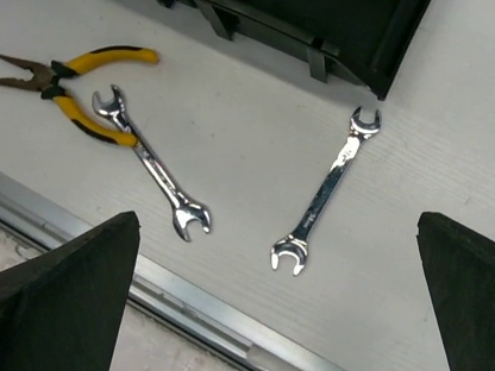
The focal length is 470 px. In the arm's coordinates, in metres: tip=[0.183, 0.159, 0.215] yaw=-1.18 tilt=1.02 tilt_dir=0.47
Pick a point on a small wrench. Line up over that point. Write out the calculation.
Small wrench: at (293, 246)
Going straight down, the gripper lands at: (314, 230)
Offset right in the image ≈ -0.017 m
Offset up in the image ≈ -0.012 m
Image right, in the arm's axes = (cos(yaw), sin(yaw)) = (cos(-1.18), sin(-1.18)) = (0.381, -0.925)
Image up, in the arm's axes = (-sin(yaw), cos(yaw)) = (0.925, 0.381)
Move = offset right × image right + offset up × image up = -0.017 × (0.381, -0.925) + (-0.012) × (0.925, 0.381) = (-0.018, 0.011) m
New position = tip + move = (0.183, 0.159) + (-0.018, 0.011) = (0.165, 0.170) m
Length of the move = √((-0.018)² + 0.011²) = 0.021 m
Lined up already (within 0.02 m)? 0.021 ≥ 0.02, so no
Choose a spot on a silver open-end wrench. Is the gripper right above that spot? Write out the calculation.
Silver open-end wrench: at (187, 211)
Going straight down, the gripper lands at: (314, 230)
Offset right in the image ≈ -0.103 m
Offset up in the image ≈ 0.016 m
Image right, in the arm's axes = (cos(yaw), sin(yaw)) = (cos(-1.18), sin(-1.18)) = (0.381, -0.925)
Image up, in the arm's axes = (-sin(yaw), cos(yaw)) = (0.925, 0.381)
Move = offset right × image right + offset up × image up = -0.103 × (0.381, -0.925) + 0.016 × (0.925, 0.381) = (-0.024, 0.101) m
New position = tip + move = (0.183, 0.159) + (-0.024, 0.101) = (0.159, 0.260) m
Length of the move = √((-0.024)² + 0.101²) = 0.104 m
Lined up (within 0.02 m)? 0.104 ≥ 0.02, so no
